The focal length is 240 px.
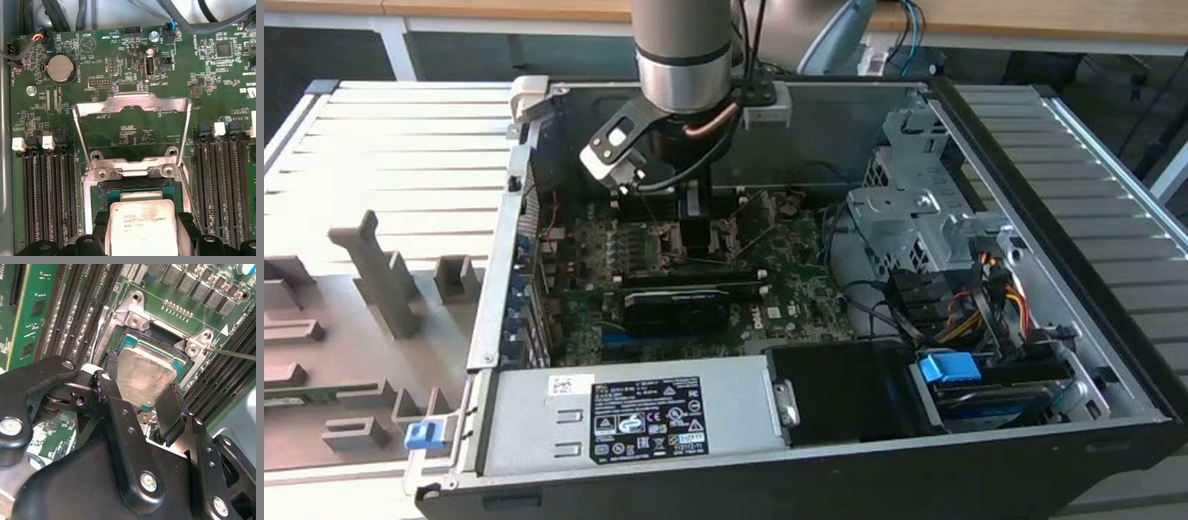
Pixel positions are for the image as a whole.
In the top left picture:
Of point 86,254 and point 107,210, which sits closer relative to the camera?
point 86,254

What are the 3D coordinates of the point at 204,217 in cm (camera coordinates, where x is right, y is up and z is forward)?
(5.4, -6.3, 16.9)

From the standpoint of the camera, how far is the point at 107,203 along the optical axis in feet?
0.540

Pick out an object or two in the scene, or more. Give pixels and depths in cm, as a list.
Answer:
- cpu cover (131, 103): 17.6 cm

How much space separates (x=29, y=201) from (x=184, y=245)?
0.360 ft

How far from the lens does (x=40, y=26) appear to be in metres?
0.200

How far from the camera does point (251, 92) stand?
176 mm

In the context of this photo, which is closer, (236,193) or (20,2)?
(236,193)

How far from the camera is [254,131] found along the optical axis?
0.154 metres

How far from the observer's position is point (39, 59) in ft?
0.596

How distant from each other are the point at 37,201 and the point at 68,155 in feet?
0.131

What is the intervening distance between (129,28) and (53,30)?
67mm

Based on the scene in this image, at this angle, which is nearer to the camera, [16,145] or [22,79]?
[16,145]

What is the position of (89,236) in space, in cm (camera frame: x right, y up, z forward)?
(-1.8, -5.0, 10.9)

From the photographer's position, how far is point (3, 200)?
167 mm

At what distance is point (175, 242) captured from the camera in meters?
0.148

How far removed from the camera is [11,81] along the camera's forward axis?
7.12 inches

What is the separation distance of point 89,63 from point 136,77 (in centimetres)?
3.7
